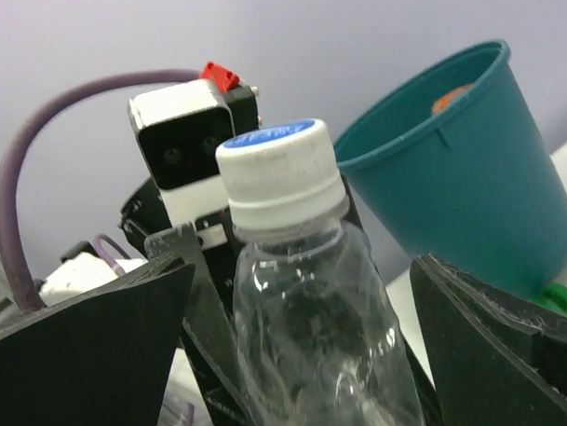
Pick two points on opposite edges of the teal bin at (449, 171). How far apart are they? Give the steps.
Actual size ≈ 19.9 cm
Edges: (381, 220), (548, 153)
Apparent size = sqrt((548 - 381)^2 + (220 - 153)^2) = 180 px
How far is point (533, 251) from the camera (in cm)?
45.7
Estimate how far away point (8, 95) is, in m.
0.571
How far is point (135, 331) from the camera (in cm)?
10.2
